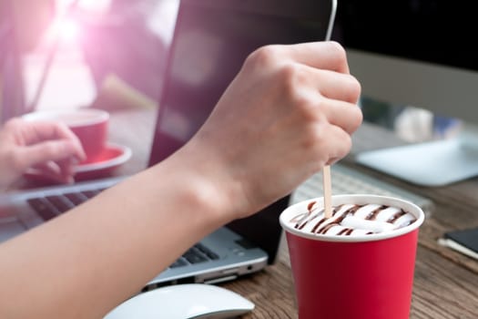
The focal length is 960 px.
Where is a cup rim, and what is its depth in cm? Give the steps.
Position in the image: (353, 200)
Opposite edges: (280, 220), (424, 214)
Apparent size = √((424 - 280)² + (220 - 214)²) = 144 px
Physical size ≈ 9.5 cm
Depth = focal length · physical size / apparent size = 960 · 9.5 / 144 = 63.3 cm
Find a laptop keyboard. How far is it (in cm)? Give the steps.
Position in the image: (78, 198)
Opposite edges: (27, 200), (218, 258)
Apparent size = √((218 - 27)² + (258 - 200)²) = 200 px
Physical size ≈ 18.8 cm
Depth = focal length · physical size / apparent size = 960 · 18.8 / 200 = 90.2 cm
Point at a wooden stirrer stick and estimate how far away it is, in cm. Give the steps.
Position in the image: (327, 191)
Opposite edges: (326, 165), (328, 217)
Apparent size = √((328 - 326)² + (217 - 165)²) = 52 px
Physical size ≈ 3.4 cm
Depth = focal length · physical size / apparent size = 960 · 3.4 / 52 = 62.8 cm
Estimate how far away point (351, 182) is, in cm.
93.7
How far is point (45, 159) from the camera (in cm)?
97.6
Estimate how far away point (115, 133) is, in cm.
122.5
